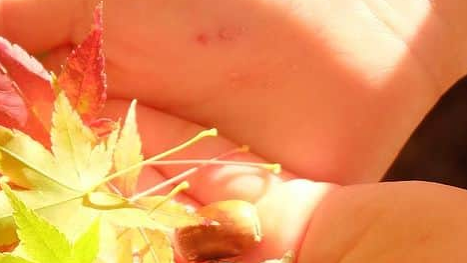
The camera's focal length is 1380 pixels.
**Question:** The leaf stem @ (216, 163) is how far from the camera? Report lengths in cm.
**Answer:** 29.5 centimeters.

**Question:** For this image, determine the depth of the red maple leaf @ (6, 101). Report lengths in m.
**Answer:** 0.268 meters.

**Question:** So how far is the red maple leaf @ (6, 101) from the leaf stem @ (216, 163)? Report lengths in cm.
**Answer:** 5.1 centimeters.

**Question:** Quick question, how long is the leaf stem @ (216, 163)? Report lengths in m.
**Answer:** 0.028 meters.

